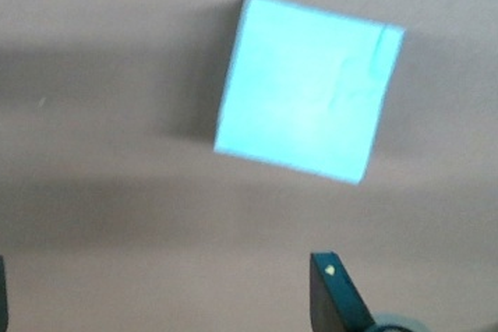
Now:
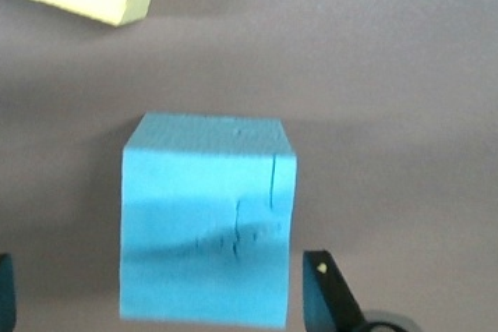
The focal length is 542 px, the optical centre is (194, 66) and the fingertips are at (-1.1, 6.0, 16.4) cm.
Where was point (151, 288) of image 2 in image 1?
[248, 127]
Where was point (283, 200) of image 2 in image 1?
[383, 68]
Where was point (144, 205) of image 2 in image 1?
[259, 50]
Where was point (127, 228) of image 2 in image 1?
[238, 70]
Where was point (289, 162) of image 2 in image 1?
[396, 34]
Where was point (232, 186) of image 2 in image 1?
[341, 45]
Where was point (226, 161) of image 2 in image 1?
[342, 22]
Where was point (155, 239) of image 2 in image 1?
[262, 83]
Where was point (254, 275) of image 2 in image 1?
[343, 131]
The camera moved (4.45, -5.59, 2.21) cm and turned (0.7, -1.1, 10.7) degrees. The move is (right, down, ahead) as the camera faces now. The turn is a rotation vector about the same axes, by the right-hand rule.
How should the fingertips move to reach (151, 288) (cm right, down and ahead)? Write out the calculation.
Match in image 1: (248, 127)
Lens distortion: small
Without the rotation = (248, 127) rotated by (-0.7, 1.1, -10.7) degrees = (270, 122)
Shift in y = 122 - 288 = -166 px
Pixels from centre = 122 - 66 = 56 px
Depth = (focal length * move down - pixels from centre * move ahead) / shift = (542 * (-5.59) - 56 * 2.21) / (-166) = (-3029.78 - 123.76) / (-166) = -3153.54 / (-166) = 19.0 cm
Right of the camera = (x - centre x) * depth / focal length = (151 - 194) * 19.0 / 542 = -1.5 cm
Down from the camera = (y - centre y) * depth / focal length = (288 - 66) * 19.0 / 542 = 7.8 cm
From the fingertips = (right, down, depth) - fingertips = (-1.5, 7.8, 19.0) - (-1.1, 6.0, 16.4) = (-0.4, 1.8, 2.6) cm
Would closing now pinch that exact spot? no
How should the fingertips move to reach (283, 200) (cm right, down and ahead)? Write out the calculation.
Match in image 1: (383, 68)
Lens distortion: small
Without the rotation = (383, 68) rotated by (-0.7, 1.1, -10.7) degrees = (392, 38)
Shift in y = 38 - 200 = -162 px
Pixels from centre = 38 - 66 = -28 px
Depth = (focal length * move down - pixels from centre * move ahead) / shift = (542 * (-5.59) - (-28) * 2.21) / (-162) = (-3029.78 - (-61.88)) / (-162) = -2967.9 / (-162) = 18.3 cm
Right of the camera = (x - centre x) * depth / focal length = (283 - 194) * 18.3 / 542 = 3.0 cm
Down from the camera = (y - centre y) * depth / focal length = (200 - 66) * 18.3 / 542 = 4.5 cm
From the fingertips = (right, down, depth) - fingertips = (3.0, 4.5, 18.3) - (-1.1, 6.0, 16.4) = (4.1, -1.5, 1.9) cm
Would closing now pinch that exact spot? no
